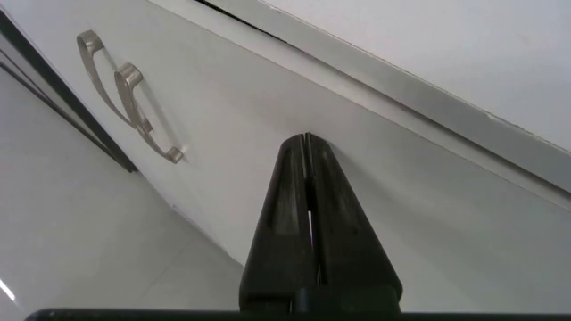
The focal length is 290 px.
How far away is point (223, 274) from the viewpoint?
0.816 metres

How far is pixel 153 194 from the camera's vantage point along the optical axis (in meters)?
0.938

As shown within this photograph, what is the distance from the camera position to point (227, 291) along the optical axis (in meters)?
0.795

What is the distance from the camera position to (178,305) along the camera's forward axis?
2.572 ft

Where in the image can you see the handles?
(129, 100)
